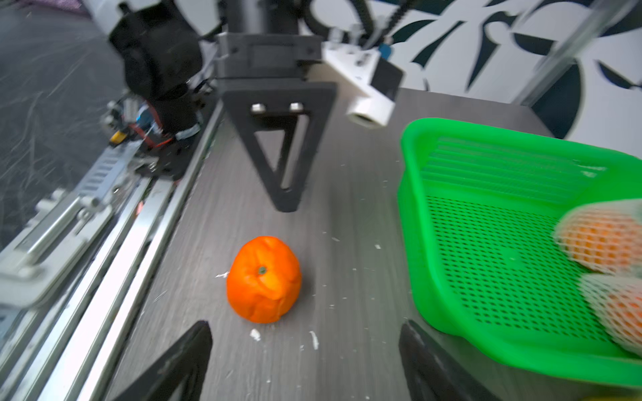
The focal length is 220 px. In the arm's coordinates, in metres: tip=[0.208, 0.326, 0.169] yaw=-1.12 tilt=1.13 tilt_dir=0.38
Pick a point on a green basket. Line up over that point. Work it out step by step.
Green basket: pixel (417, 209)
Where the gripper would land: (286, 364)
Error right in the image ~ 0.111 m
Error up in the image ~ 0.110 m
Image right, in the arm's axes = (cos(yaw), sin(yaw)) = (cos(-1.12), sin(-1.12)) = (0.436, -0.900)
Image up, in the arm's axes = (-sin(yaw), cos(yaw)) = (0.900, 0.436)
Move = error right * image right + error up * image up = 0.111 * (0.436, -0.900) + 0.110 * (0.900, 0.436) = (0.147, -0.052) m
Target = tip + move = (0.208, 0.326) + (0.147, -0.052) = (0.355, 0.274) m
Distance to move = sqrt(0.147**2 + (-0.052)**2) = 0.156 m
Lined up to begin with (within 0.02 m)? 0.156 >= 0.02, so no
